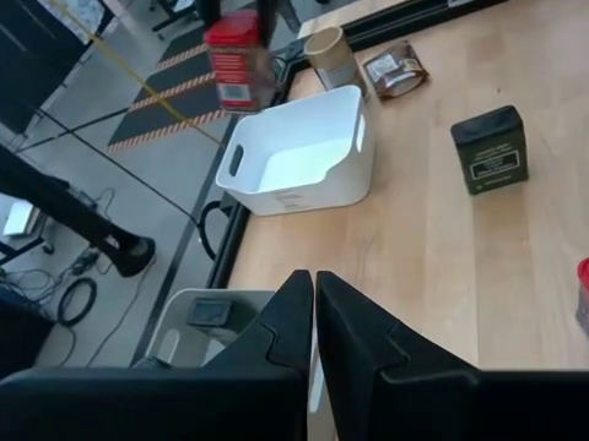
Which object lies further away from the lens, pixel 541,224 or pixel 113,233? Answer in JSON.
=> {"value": "pixel 113,233"}
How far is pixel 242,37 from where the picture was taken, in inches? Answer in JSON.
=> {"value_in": 13.9}
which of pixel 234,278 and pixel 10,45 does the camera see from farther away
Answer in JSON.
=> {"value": "pixel 10,45"}
